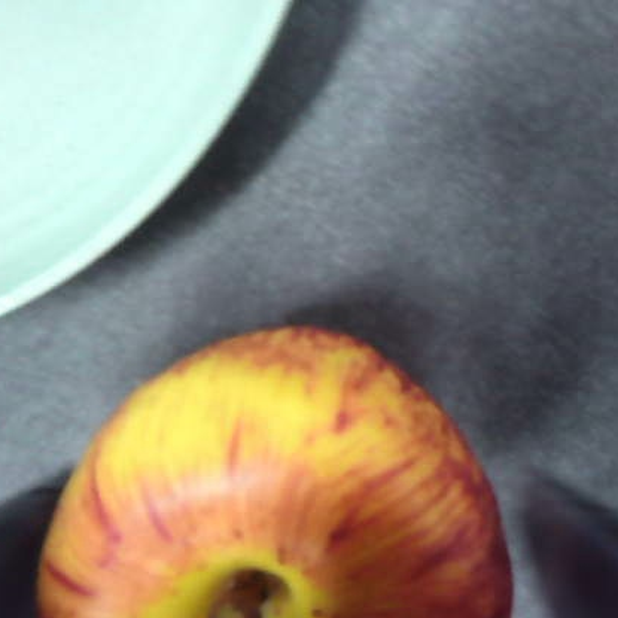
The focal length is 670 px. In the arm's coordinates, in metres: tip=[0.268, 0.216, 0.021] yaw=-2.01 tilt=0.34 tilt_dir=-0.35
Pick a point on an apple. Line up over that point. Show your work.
Apple: pixel (279, 493)
Going straight down, the gripper lands at: (303, 485)
Gap right in the image ≈ -0.002 m
Gap up in the image ≈ 0.011 m
Image right, in the arm's axes = (cos(yaw), sin(yaw)) = (cos(-2.01), sin(-2.01)) = (-0.425, -0.905)
Image up, in the arm's axes = (-sin(yaw), cos(yaw)) = (0.905, -0.425)
Move = gap right · image right + gap up · image up = -0.002 · (-0.425, -0.905) + 0.011 · (0.905, -0.425) = (0.011, -0.003) m
New position = tip + move = (0.268, 0.216) + (0.011, -0.003) = (0.279, 0.213) m
Distance to move = √(0.011² + (-0.003)²) = 0.011 m
Lined up to begin with (within 0.02 m)? 0.011 < 0.02, so yes
